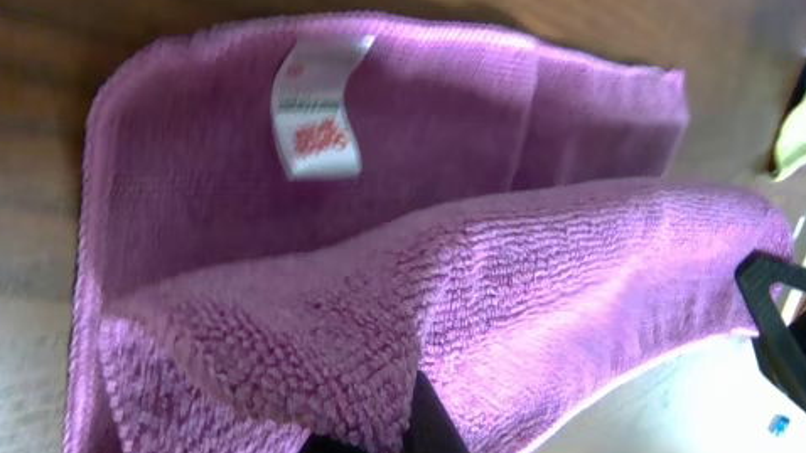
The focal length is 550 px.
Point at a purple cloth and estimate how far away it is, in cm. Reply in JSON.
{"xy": [503, 287], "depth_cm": 14.3}
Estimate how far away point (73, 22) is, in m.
0.097
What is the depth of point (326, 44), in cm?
13.0
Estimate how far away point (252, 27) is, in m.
0.119
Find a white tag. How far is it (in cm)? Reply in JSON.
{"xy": [312, 128], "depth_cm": 13.2}
